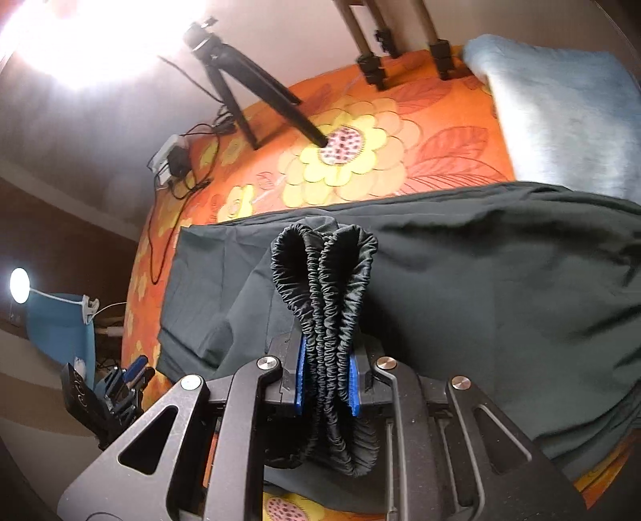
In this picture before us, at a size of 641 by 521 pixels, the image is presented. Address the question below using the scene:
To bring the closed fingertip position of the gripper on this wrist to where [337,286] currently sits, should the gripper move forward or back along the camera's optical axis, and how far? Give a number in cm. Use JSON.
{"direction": "back", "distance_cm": 3.4}

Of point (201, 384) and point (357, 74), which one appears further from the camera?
point (357, 74)

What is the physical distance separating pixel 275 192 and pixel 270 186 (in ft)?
0.044

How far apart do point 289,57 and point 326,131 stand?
0.565 feet

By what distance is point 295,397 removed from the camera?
68mm

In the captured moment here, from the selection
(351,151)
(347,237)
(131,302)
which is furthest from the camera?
(131,302)

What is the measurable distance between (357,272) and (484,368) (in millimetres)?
108

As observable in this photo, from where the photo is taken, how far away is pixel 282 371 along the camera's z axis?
0.256 feet

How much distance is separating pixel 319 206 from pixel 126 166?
2.540ft

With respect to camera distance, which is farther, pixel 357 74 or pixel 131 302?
pixel 131 302

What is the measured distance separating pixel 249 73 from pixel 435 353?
0.293 metres

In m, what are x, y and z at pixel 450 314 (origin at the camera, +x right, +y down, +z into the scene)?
(0.083, 0.038, 0.138)

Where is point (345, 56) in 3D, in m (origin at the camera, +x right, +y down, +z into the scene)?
(0.037, -0.289, 0.273)

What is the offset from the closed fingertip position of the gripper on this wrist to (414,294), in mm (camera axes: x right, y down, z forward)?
(62, -10, 26)

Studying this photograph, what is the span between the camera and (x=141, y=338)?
39.1cm

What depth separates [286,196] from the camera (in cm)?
25.6

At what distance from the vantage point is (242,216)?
285 millimetres

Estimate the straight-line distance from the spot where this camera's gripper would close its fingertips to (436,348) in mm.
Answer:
77

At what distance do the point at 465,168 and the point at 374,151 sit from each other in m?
0.087

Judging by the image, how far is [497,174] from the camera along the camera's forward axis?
152mm

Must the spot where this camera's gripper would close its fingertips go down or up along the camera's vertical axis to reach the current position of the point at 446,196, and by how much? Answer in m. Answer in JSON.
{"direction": "up", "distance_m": 0.077}

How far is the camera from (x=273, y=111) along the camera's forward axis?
0.321 metres

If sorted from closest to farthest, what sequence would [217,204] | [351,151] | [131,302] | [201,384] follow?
1. [201,384]
2. [351,151]
3. [217,204]
4. [131,302]

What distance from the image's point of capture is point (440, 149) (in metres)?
0.182

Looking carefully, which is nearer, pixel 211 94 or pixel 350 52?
pixel 350 52

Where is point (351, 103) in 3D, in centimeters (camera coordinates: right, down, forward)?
(3.7, -17.9, 25.4)

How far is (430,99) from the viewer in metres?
0.199
